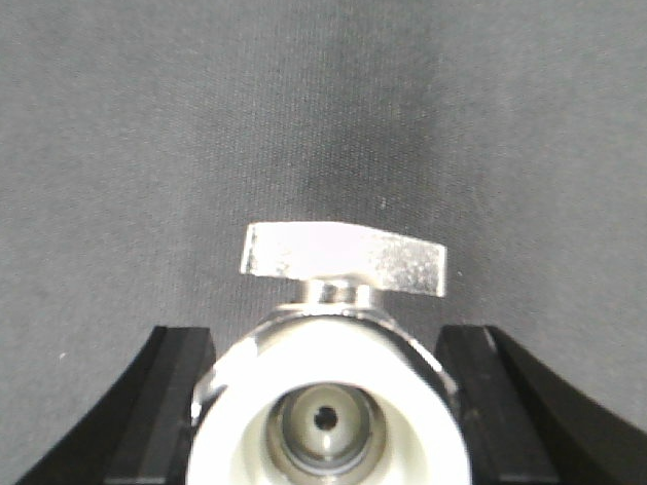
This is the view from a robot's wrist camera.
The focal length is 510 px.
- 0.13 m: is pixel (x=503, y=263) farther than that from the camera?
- Yes
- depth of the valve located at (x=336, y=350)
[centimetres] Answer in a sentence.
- In camera coordinates, the valve located at (x=336, y=350) has a depth of 9 cm.
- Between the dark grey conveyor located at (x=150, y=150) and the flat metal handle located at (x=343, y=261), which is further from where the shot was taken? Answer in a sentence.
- When the flat metal handle located at (x=343, y=261) and the dark grey conveyor located at (x=150, y=150) are compared by camera distance, the farther is the dark grey conveyor.
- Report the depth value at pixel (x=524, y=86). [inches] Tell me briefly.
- Measured from the camera, pixel (x=524, y=86) is 9 in away.
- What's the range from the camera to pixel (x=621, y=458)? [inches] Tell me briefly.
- The z-distance from the camera to pixel (x=621, y=458) is 3 in.
